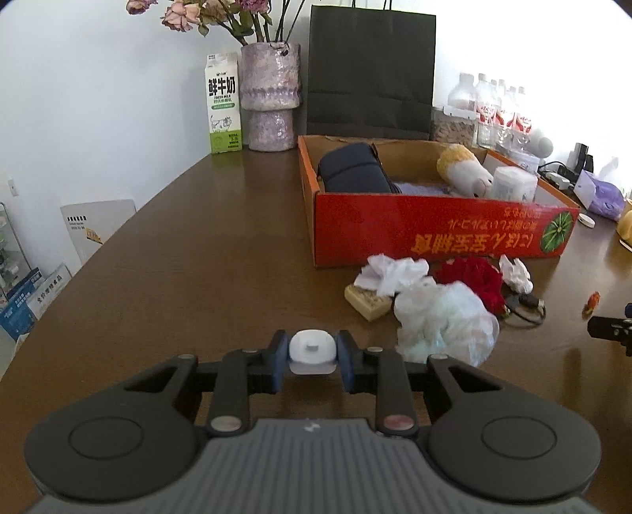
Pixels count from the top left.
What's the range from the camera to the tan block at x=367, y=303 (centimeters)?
Approx. 20.9 cm

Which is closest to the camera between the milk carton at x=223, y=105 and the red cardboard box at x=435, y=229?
The red cardboard box

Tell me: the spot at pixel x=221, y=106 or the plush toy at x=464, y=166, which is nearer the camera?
The plush toy at x=464, y=166

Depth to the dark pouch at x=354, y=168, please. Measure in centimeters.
Approx. 30.1 cm

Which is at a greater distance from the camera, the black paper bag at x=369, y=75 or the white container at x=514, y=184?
The black paper bag

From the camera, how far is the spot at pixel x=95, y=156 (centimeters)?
Approx. 72.3 cm

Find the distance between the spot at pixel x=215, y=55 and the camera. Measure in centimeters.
Approx. 50.6 cm

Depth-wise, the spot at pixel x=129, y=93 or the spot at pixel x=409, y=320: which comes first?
The spot at pixel x=409, y=320

